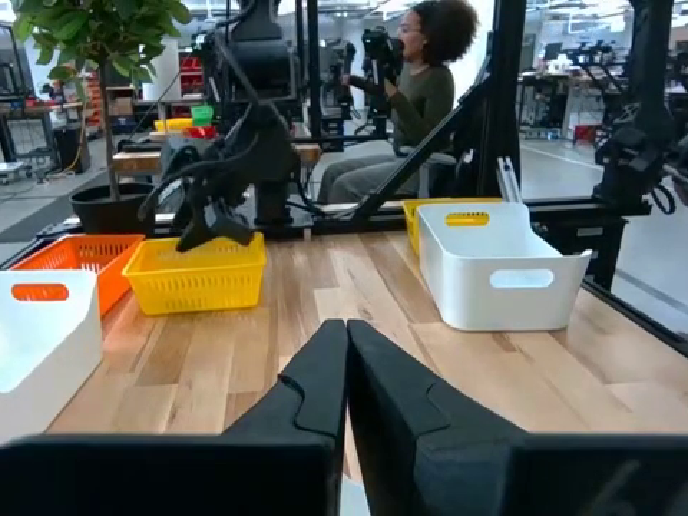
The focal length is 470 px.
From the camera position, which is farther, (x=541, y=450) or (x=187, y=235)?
(x=187, y=235)

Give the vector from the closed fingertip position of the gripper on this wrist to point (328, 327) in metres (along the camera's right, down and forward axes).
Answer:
(-0.005, -0.005, -0.010)

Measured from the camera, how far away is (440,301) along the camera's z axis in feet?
1.679

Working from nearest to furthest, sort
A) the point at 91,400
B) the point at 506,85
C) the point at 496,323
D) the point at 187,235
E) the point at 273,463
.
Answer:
1. the point at 273,463
2. the point at 91,400
3. the point at 496,323
4. the point at 187,235
5. the point at 506,85

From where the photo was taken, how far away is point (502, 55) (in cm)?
72.1

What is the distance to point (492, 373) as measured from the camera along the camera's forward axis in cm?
42.6

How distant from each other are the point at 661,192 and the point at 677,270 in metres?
2.679

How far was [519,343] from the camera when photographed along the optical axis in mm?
472

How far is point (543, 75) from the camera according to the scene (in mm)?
5113

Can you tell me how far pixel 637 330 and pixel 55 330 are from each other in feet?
1.945

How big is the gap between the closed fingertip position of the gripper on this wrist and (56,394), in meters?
0.351

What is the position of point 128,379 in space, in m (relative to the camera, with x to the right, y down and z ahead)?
(-0.199, 0.112, 0.412)

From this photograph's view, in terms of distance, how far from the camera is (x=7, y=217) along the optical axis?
389.0cm

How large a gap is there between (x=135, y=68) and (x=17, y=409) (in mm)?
451

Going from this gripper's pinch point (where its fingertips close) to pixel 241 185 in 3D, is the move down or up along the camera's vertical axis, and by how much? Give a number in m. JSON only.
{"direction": "up", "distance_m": 0.106}

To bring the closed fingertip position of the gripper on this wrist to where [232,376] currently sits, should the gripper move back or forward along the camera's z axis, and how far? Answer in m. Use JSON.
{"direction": "forward", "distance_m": 0.310}

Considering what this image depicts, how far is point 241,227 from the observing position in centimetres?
54.8

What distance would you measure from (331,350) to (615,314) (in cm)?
53.4

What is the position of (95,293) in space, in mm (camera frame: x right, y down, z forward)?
(-236, 33, 423)

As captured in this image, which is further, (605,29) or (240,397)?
(605,29)

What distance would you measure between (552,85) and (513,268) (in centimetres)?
546.4

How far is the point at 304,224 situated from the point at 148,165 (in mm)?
1216

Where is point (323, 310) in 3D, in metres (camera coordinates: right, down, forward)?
(-0.025, 0.061, 0.538)

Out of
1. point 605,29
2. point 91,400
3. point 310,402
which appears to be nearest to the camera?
point 310,402

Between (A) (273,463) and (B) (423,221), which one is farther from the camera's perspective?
(B) (423,221)

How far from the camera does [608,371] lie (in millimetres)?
426

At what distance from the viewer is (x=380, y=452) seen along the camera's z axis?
7.5 centimetres
